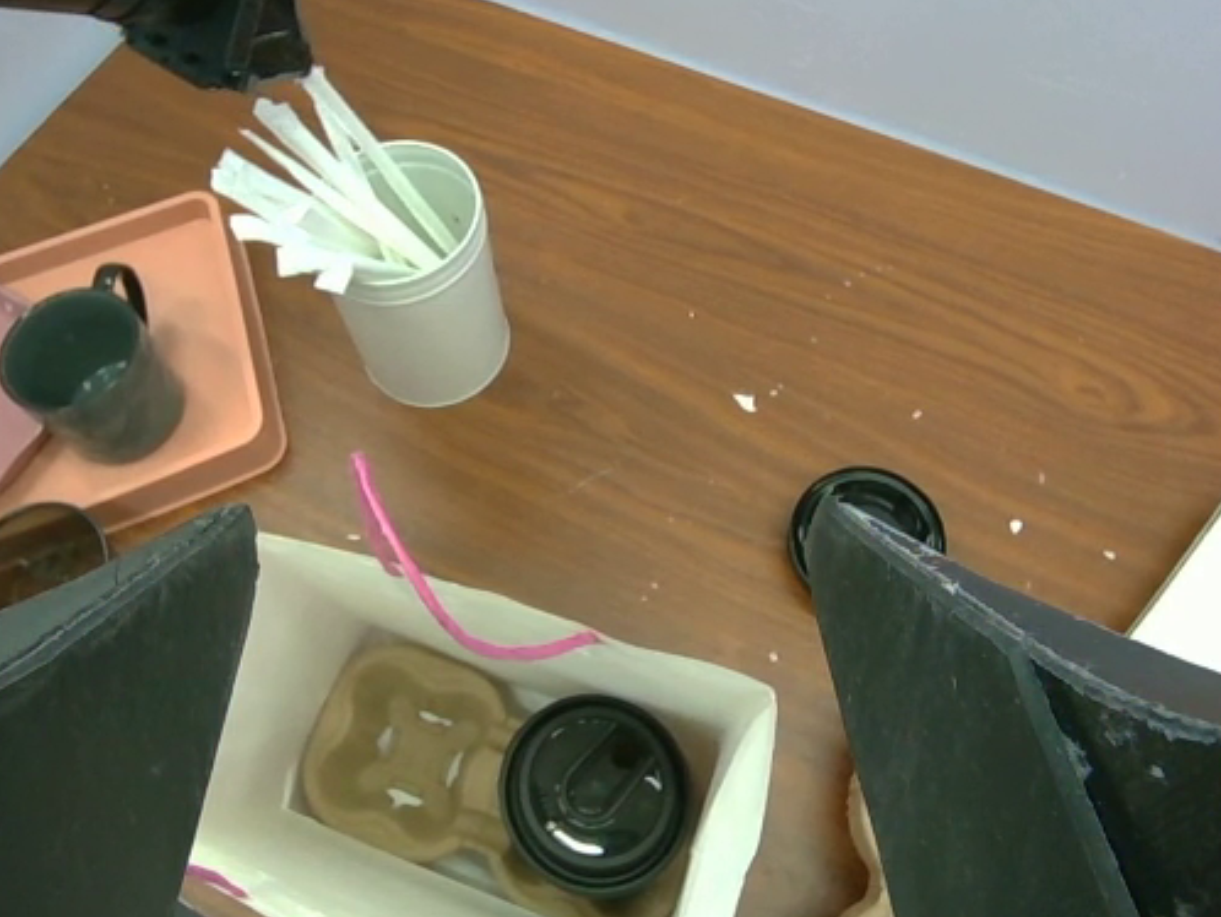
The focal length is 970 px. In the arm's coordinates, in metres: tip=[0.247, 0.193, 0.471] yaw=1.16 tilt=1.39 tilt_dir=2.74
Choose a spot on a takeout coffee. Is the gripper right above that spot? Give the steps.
Takeout coffee: pixel (597, 790)
Spot straight below the gripper: (594, 798)
Error right in the picture ≈ 0.002 m
Error up in the picture ≈ 0.003 m
Picture right, in the arm's axes = (cos(yaw), sin(yaw)) = (cos(1.16), sin(1.16)) = (0.399, 0.917)
Picture up, in the arm's axes = (-sin(yaw), cos(yaw)) = (-0.917, 0.399)
Move = error right · picture right + error up · picture up = 0.002 · (0.399, 0.917) + 0.003 · (-0.917, 0.399) = (-0.002, 0.003) m
Target = tip + move = (0.247, 0.193) + (-0.002, 0.003) = (0.245, 0.196) m
Length of the move = √((-0.002)² + 0.003²) = 0.004 m
Lined up (within 0.02 m)? 0.004 < 0.02, so yes
